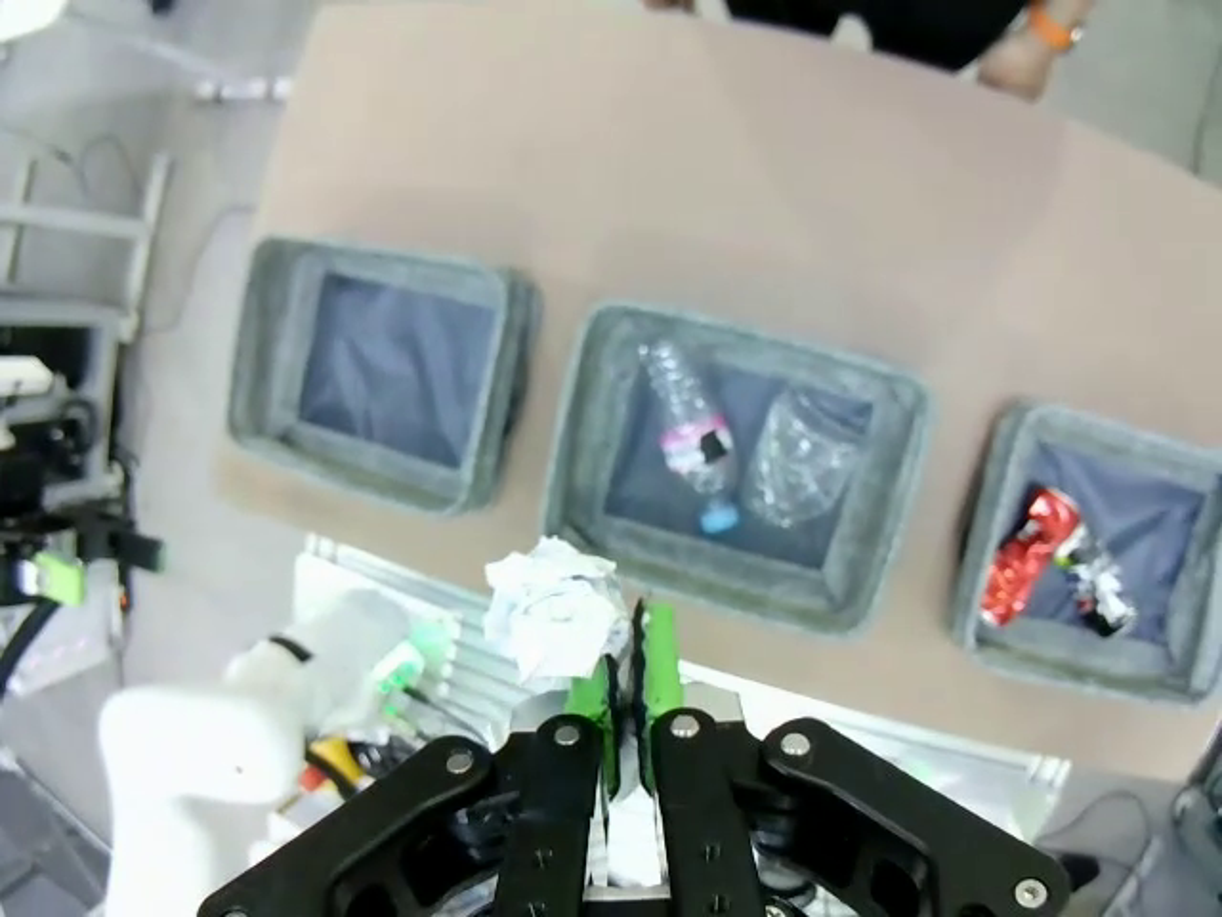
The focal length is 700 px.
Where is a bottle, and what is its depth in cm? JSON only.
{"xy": [697, 444], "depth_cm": 56.2}
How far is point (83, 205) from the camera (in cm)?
190.1
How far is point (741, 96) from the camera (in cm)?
56.2
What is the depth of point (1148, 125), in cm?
112.7
